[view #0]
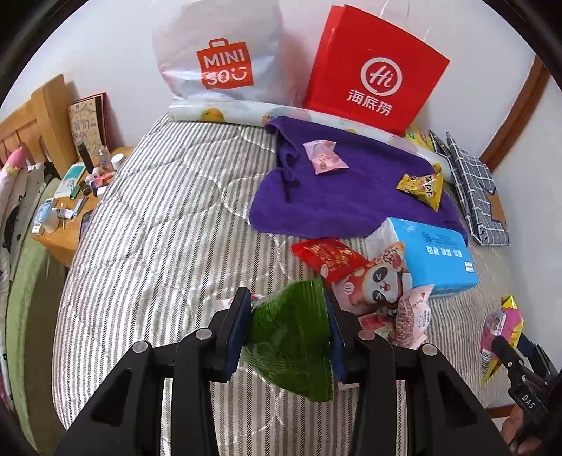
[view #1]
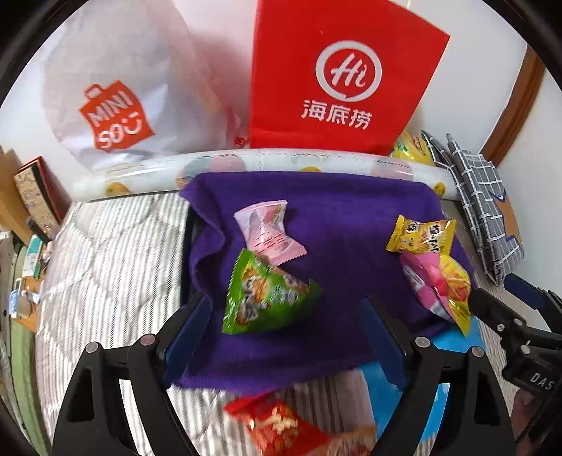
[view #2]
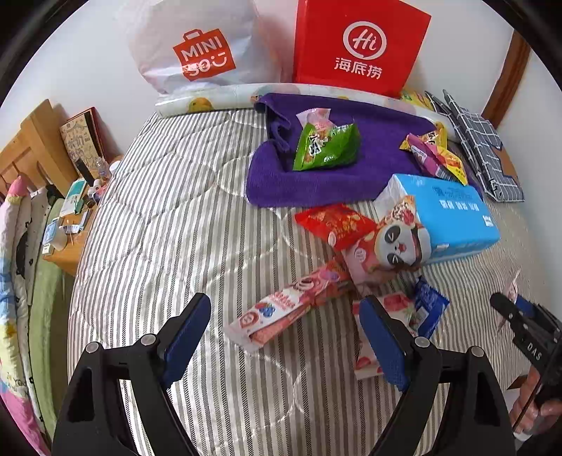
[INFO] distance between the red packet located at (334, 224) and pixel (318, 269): 1.6 in.
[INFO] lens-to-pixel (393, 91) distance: 13.1 in.
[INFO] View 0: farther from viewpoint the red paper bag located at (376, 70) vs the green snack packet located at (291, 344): The red paper bag.
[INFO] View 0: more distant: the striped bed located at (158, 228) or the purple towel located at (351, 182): The purple towel.
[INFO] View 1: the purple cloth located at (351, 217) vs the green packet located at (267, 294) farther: The purple cloth.
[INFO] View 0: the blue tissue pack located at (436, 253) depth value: 7.9 in.
